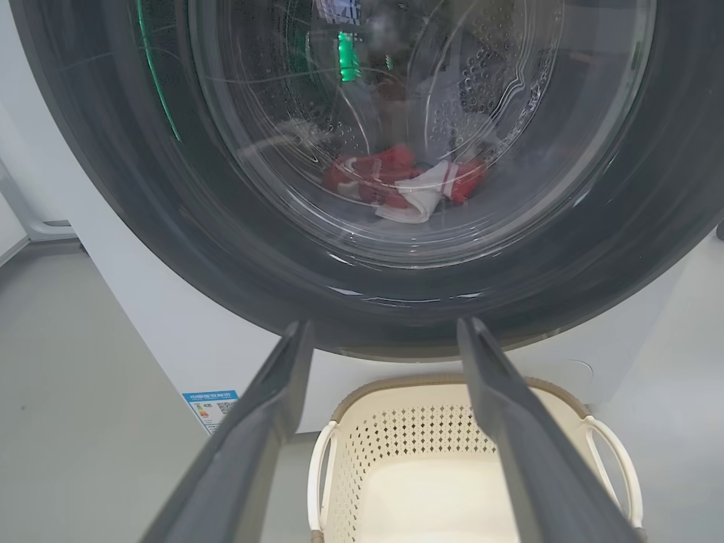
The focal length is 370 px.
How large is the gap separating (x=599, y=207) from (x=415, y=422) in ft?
1.004

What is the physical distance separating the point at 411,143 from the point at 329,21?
0.408 feet

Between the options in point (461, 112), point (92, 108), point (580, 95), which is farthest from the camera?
point (461, 112)

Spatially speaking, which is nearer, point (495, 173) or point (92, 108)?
point (92, 108)

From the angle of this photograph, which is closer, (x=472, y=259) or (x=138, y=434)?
(x=472, y=259)

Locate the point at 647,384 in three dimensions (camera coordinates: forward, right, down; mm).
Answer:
(537, 433, 172)

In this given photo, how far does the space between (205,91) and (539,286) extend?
0.290 metres

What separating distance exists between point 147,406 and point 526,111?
0.648 meters

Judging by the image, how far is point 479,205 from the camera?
0.342m

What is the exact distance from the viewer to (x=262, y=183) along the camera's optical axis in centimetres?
30.9

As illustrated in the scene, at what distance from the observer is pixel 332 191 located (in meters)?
0.367

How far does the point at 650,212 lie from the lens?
250 millimetres

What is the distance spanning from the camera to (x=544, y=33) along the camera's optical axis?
274 millimetres

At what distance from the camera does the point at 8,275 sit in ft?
3.143

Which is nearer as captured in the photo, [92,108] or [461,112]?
[92,108]

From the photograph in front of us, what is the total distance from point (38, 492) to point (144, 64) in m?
0.575

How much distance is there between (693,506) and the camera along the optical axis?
1.298ft

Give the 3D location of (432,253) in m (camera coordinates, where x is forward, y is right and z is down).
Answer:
(0.326, 0.063, -0.016)

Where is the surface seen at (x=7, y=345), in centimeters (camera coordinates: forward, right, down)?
(73.7, -69.9, 14.7)

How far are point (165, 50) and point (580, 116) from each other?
294 millimetres

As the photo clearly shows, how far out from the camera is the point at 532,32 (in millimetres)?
278

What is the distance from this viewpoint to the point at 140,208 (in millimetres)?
249

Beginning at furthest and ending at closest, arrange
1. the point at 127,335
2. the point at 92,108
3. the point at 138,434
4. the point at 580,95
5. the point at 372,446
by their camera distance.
the point at 127,335, the point at 138,434, the point at 372,446, the point at 580,95, the point at 92,108
